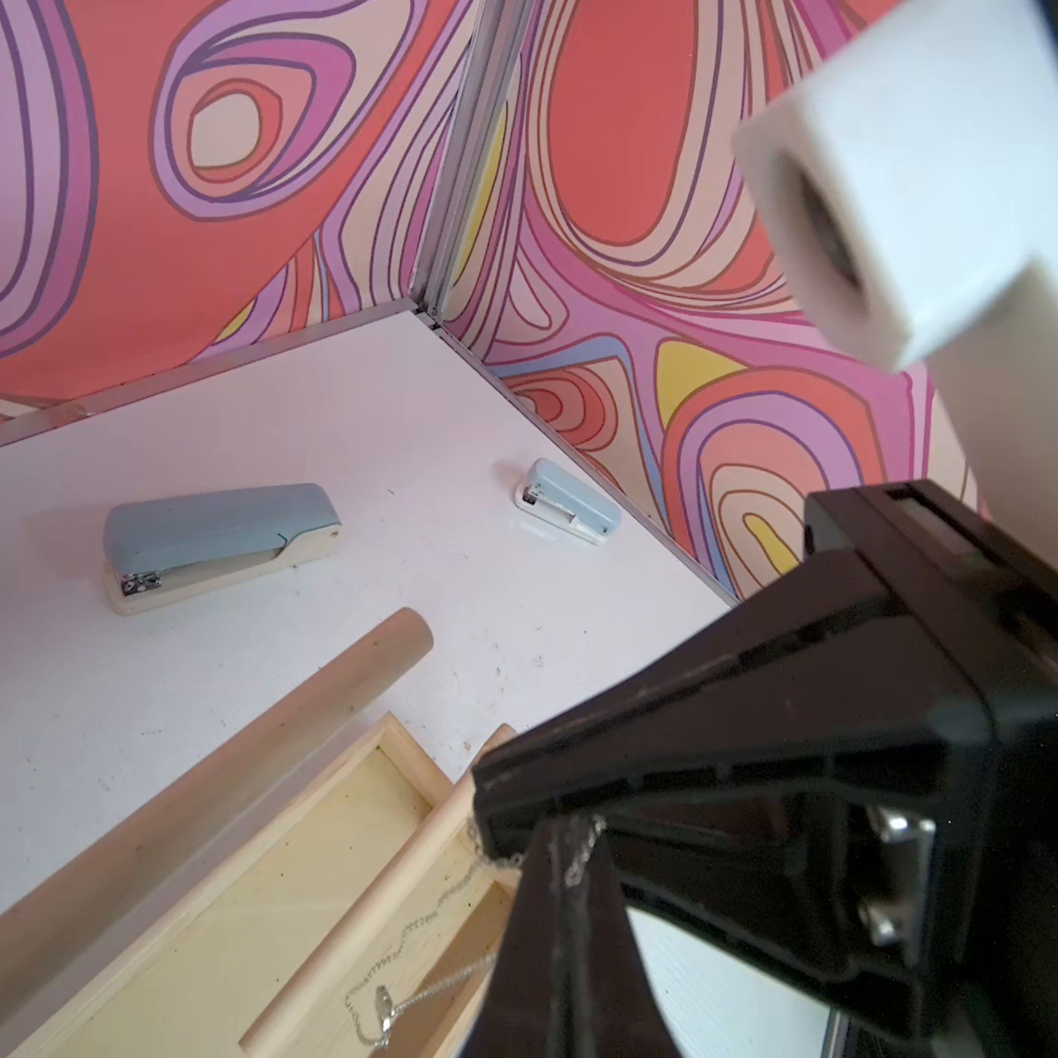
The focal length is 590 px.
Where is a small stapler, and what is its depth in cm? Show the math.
Location: (184, 545)
Opposite edges: (204, 493), (232, 584)
Span in pixels = sqrt((232 - 204)^2 + (584 - 493)^2) = 95 px
Real span: about 6.5 cm
Depth = focal length * real span / span in pixels = 590 * 6.5 / 95 = 40.4 cm
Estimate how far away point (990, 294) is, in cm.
6.1
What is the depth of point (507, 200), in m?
0.660
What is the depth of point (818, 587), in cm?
10.7
